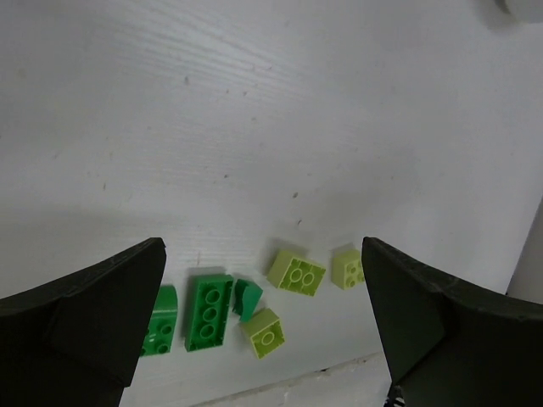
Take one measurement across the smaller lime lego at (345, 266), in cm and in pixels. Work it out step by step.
Physical span ≈ 3.5 cm
Edges: (344, 253), (349, 287)
Span in the image = √((349 - 344)² + (287 - 253)²) = 34 px
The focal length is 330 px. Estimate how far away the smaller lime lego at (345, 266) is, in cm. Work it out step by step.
Distance = focal length · physical span / span in the image = 330 · 3.5 / 34 = 34.0 cm
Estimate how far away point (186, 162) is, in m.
0.236
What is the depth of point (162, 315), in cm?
23.9
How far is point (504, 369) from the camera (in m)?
0.060
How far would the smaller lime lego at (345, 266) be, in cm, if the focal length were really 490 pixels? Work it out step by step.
Distance = focal length · physical span / span in the image = 490 · 3.5 / 34 = 50.4 cm
